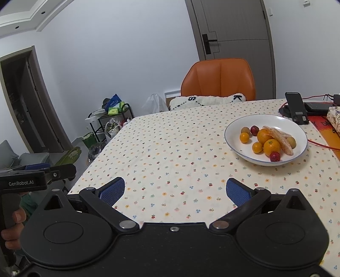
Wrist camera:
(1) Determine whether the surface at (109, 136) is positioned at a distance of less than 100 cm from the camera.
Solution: No
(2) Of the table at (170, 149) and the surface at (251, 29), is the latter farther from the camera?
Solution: Yes
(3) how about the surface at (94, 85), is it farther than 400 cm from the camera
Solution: No
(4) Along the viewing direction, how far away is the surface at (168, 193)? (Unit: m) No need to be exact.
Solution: 0.31 m
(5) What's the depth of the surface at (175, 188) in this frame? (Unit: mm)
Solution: 315 mm
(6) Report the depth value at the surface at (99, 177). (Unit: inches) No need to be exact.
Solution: 16 in
